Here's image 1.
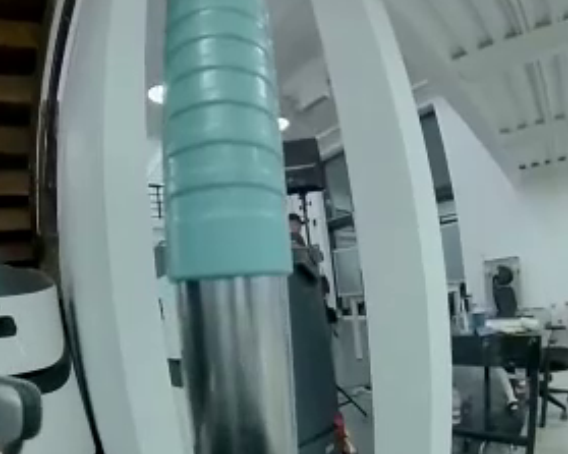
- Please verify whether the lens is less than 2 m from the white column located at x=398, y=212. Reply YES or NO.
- YES.
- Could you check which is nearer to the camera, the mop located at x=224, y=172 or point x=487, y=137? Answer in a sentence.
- The nearer one is the mop located at x=224, y=172.
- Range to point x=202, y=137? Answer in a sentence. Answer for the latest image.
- It's 0.064 m away.
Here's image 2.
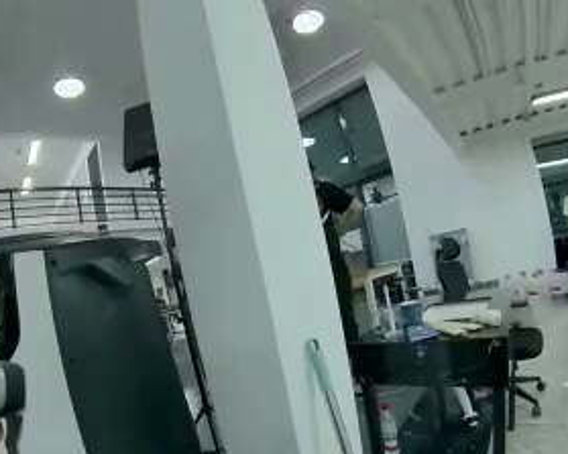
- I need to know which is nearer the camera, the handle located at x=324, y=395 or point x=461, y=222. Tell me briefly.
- the handle located at x=324, y=395
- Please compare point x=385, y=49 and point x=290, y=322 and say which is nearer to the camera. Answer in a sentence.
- It looks like point x=290, y=322 is nearer.
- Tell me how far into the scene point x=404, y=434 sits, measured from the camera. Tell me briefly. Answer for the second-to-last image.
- Somewhere near 0.894 m.
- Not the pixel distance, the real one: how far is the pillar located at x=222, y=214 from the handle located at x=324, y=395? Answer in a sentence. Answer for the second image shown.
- It's about 0.360 m.
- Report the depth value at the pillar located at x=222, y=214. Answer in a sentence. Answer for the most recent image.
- The pillar located at x=222, y=214 sits about 0.533 m away.
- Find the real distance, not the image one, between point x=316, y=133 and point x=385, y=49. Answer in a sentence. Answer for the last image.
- I'd say 4.806 m.
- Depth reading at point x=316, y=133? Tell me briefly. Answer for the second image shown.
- Estimated at 7.140 m.
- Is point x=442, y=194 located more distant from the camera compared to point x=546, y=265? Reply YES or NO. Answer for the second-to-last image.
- YES.
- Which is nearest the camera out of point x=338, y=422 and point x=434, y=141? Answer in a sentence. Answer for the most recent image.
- Pretty sure it's point x=338, y=422.
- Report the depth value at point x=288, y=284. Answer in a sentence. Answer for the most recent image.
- It's 0.477 m away.
